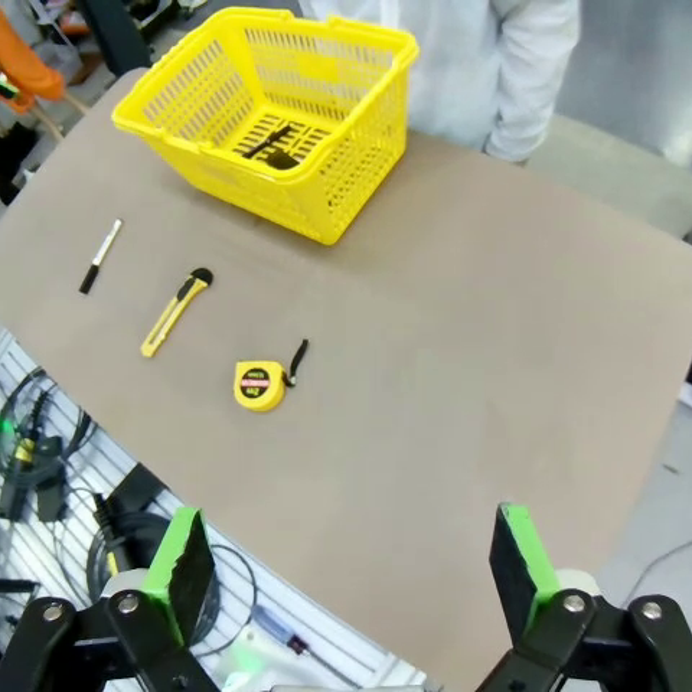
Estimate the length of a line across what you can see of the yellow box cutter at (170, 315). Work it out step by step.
Physical span ≈ 14.4 cm
Endpoints: (141, 352), (207, 270)
Span in pixels = √((207 - 141)² + (352 - 270)²) = 105 px
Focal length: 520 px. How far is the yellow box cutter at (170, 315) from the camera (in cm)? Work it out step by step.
Distance from the camera = focal length · physical span / span in pixels = 520 · 14.4 / 105 = 71.3 cm
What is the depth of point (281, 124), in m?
0.775
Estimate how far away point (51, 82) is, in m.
2.084
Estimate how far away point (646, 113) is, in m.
1.727
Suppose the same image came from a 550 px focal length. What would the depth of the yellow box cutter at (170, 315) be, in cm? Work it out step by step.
Distance from the camera = focal length · physical span / span in pixels = 550 · 14.4 / 105 = 75.4 cm
